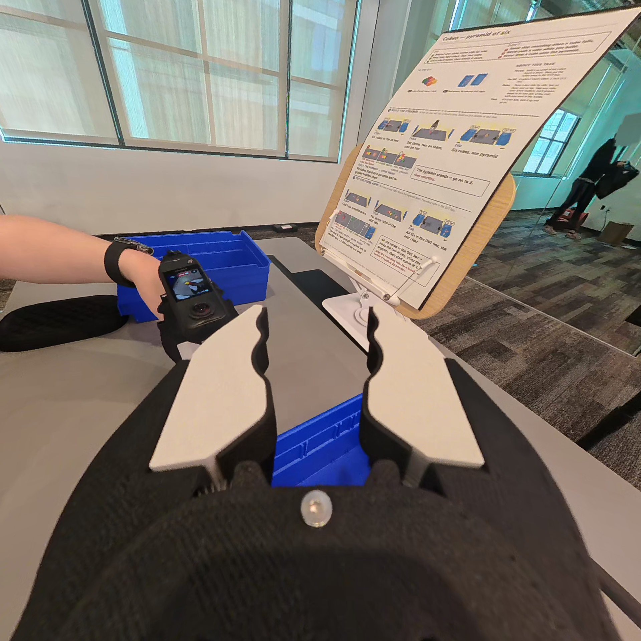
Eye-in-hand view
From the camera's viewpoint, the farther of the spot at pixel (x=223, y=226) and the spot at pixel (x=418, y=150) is the spot at pixel (x=223, y=226).
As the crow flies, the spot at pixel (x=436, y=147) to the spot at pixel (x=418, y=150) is 3.1 centimetres.
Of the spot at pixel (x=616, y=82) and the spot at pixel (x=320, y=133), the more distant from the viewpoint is the spot at pixel (x=616, y=82).
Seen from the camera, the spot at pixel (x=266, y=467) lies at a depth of 26.9 centimetres.
